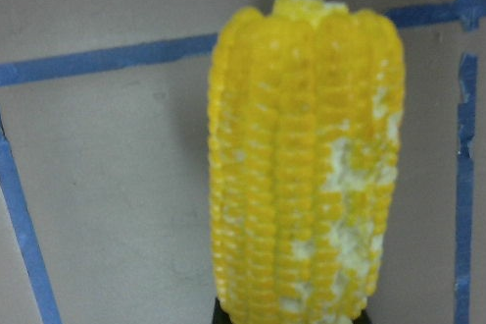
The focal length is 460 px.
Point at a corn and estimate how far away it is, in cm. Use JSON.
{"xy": [308, 77], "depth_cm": 11.8}
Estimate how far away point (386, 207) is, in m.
0.129
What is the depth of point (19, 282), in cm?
23.0
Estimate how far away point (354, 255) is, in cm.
13.5
